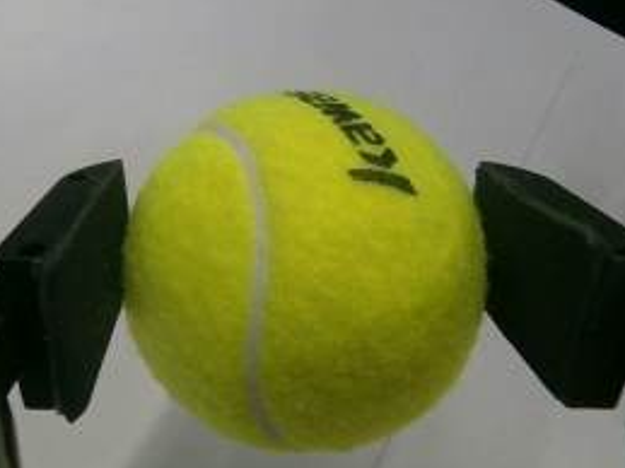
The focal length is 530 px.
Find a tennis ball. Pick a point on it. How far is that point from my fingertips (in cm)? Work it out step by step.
Where the fingertips would meet: pixel (288, 221), depth ≈ 10.8 cm
Tennis ball: pixel (305, 249), depth ≈ 6.4 cm
Ahead = object depth − fingertip depth = 6.4 − 10.8 = -4.4 cm
Right of the fingertips ≈ 0.0 cm
Down from the fingertips ≈ 0.5 cm
Total distance = √(ahead² + right² + down²) = √((-4.4)² + 0.0² + 0.5²) = 4.4 cm
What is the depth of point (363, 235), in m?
0.065
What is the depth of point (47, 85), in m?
0.228
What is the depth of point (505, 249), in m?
0.092
